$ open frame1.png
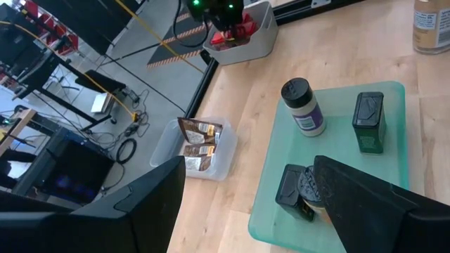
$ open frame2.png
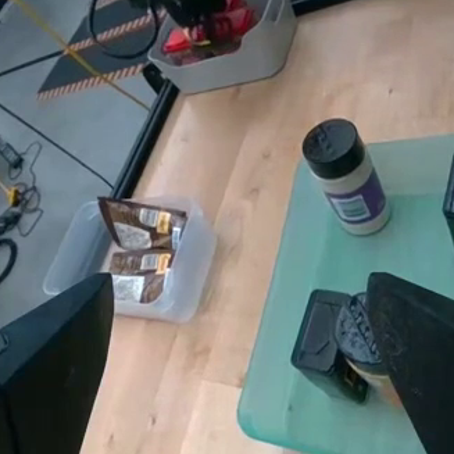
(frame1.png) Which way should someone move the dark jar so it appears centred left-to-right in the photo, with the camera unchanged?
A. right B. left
B.
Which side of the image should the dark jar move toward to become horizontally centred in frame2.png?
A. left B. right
A.
